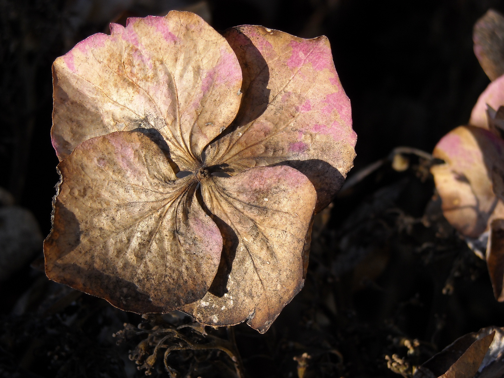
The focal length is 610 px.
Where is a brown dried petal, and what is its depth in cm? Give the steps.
Pixel: (148, 85)
Edges: (55, 96), (241, 74)
Size in pixels = sqrt((241 - 55)^2 + (96 - 74)^2) = 187 px
Physical size ≈ 2.0 cm
Depth = focal length * physical size / size in pixels = 610 * 2.0 / 187 = 6.5 cm
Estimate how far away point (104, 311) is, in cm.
8.2
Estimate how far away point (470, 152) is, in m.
0.08
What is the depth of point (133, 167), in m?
0.07
